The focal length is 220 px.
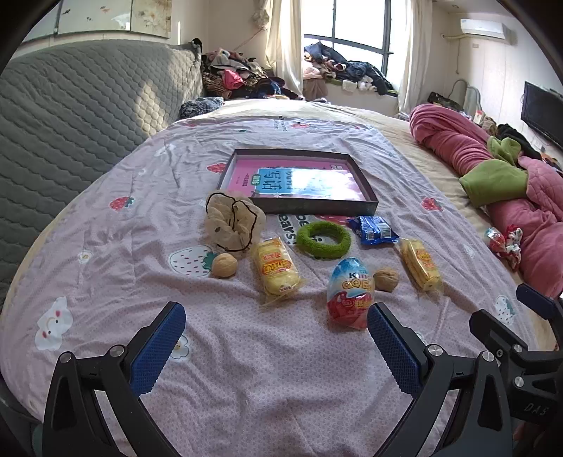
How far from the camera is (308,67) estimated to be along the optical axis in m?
2.02

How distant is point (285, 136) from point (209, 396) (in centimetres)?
70.0

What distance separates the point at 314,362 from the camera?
18.9 cm

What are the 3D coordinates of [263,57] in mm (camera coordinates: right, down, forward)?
(-168, -2146, 1854)

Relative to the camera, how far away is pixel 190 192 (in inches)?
16.67

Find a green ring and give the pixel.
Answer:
[324,239]

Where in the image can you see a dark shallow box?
[317, 207]

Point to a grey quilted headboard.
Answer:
(70,123)

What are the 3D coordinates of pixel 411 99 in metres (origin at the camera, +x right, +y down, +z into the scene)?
(1.821, -1.929, 2.070)

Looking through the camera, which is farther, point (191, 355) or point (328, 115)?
point (328, 115)

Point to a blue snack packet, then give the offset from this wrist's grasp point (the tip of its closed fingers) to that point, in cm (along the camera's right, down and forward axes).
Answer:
[373,229], offset (15.0, -5.4, 18.7)

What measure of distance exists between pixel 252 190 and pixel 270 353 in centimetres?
32.2

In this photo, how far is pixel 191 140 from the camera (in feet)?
2.12

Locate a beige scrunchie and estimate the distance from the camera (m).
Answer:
(234, 220), 0.324 m

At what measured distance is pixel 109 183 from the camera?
0.44 m

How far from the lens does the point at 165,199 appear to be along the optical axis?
40.2cm

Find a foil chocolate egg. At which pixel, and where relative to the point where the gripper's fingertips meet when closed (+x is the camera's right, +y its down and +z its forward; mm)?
(348, 292), offset (69, 15, 70)

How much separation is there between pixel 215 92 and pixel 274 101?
20.30 inches

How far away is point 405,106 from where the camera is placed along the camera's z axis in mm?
2125

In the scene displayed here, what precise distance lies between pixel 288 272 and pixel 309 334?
7.6 cm

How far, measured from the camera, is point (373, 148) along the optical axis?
25.61 inches

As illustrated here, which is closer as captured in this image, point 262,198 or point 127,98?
point 262,198

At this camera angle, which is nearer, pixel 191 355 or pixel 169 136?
pixel 191 355
